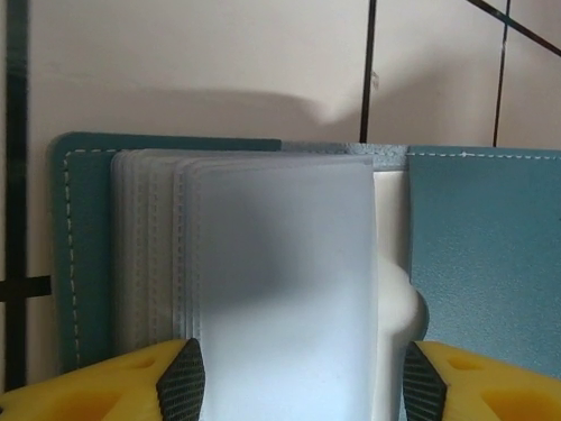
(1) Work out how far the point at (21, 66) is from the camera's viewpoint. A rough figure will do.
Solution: 8 centimetres
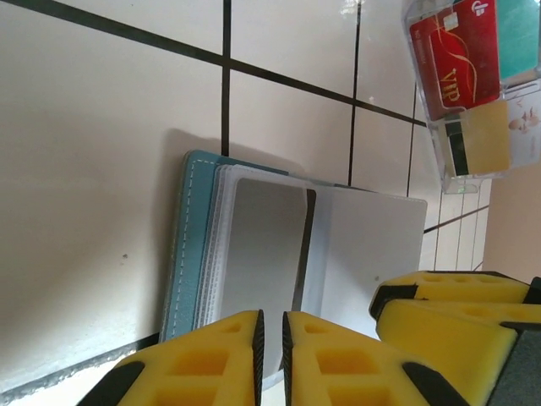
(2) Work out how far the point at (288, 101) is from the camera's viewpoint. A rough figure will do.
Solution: 16 centimetres
